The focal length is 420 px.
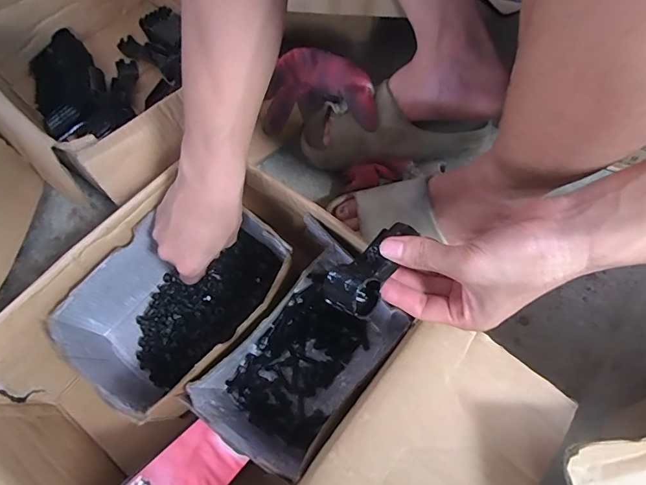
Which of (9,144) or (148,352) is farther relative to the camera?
(9,144)

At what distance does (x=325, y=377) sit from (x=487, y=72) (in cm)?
39.4

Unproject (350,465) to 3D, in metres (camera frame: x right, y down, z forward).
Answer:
(0.021, 0.165, 0.306)

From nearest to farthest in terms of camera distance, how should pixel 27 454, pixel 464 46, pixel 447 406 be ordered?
pixel 447 406 → pixel 27 454 → pixel 464 46

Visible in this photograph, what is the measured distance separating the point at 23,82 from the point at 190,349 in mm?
547

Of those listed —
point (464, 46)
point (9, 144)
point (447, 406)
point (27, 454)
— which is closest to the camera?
point (447, 406)

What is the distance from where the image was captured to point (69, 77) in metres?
0.651

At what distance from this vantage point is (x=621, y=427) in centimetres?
37.6

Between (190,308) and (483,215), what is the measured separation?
342mm

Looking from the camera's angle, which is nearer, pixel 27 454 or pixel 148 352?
pixel 27 454

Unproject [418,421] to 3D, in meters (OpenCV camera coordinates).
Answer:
(0.073, 0.136, 0.312)

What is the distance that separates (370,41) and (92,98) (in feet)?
1.409

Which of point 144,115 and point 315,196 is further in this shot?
point 315,196

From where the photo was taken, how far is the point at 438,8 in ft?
1.508

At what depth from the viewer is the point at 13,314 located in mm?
389

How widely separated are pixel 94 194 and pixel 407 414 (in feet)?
1.690

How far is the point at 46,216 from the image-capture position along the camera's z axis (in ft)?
1.919

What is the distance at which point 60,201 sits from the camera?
594 mm

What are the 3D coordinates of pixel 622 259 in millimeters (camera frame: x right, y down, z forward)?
(182, 10, 244)

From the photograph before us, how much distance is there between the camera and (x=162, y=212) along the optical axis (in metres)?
0.407

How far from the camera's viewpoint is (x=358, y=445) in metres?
0.310

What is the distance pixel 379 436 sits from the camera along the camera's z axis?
31.1 cm

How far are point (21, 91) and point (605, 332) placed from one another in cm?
90.8
